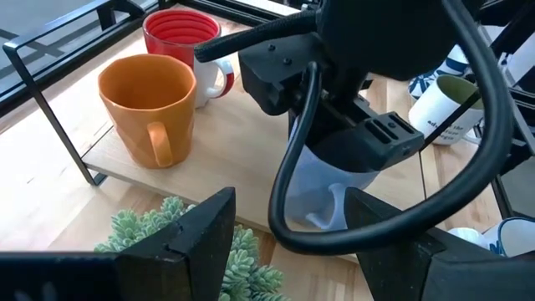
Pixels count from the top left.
Q: If the gripper's shell got scuffed by the orange mug located at (x=147, y=84), which side, left or right in the camera's view, would the scuff most likely be on?
A: Left
Q: Which way, left or right, would the spiky plant travel in the picture if someone kicked it straight at the orange mug located at (x=147, y=84)?
A: Left
Q: Would it be accurate to say the spiky plant is farther from the camera than the pink-red mug located at (x=177, y=28)?
A: No
